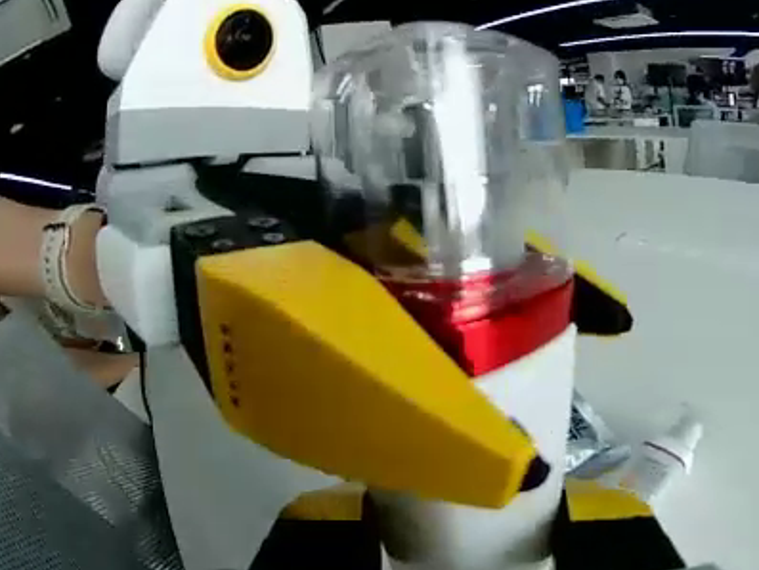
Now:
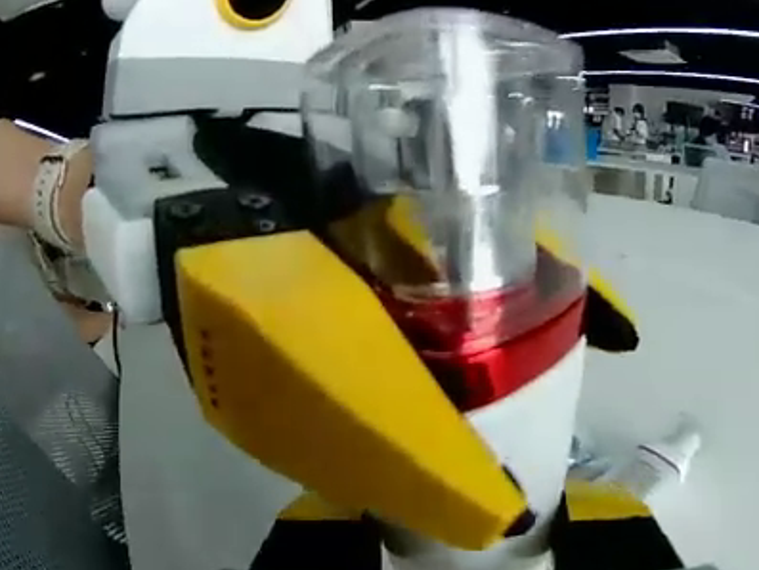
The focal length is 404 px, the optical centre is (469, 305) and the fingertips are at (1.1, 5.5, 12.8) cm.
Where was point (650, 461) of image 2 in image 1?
[656, 457]
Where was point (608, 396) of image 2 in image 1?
[606, 390]
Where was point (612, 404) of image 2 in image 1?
[612, 399]
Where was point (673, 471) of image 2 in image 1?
[679, 464]
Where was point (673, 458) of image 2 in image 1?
[678, 451]
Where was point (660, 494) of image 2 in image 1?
[665, 491]
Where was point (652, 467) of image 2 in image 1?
[658, 463]
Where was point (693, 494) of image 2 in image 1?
[698, 482]
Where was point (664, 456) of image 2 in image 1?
[669, 450]
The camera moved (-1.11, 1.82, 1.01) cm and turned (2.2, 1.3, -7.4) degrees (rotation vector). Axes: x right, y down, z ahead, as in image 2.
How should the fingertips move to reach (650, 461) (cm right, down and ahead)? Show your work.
Match in image 1: (656, 457)
Lens distortion: too large to triangulate
Estimated depth ≈ 15.7 cm
Right of the camera ≈ 8.1 cm
Down from the camera ≈ 7.0 cm
Offset = (right, down, depth) − fingertips = (8.1, 7.0, 15.7) − (1.1, 5.5, 12.8) = (7.0, 1.5, 2.9) cm
Between the fingers? no
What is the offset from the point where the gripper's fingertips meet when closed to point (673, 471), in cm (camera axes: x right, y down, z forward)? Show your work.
Match in image 1: (679, 464)
Lens distortion: too large to triangulate
Estimated depth ≈ 15.2 cm
Right of the camera ≈ 9.1 cm
Down from the camera ≈ 7.4 cm
Offset = (right, down, depth) − fingertips = (9.1, 7.4, 15.2) − (1.1, 5.5, 12.8) = (8.0, 1.9, 2.4) cm
Between the fingers? no
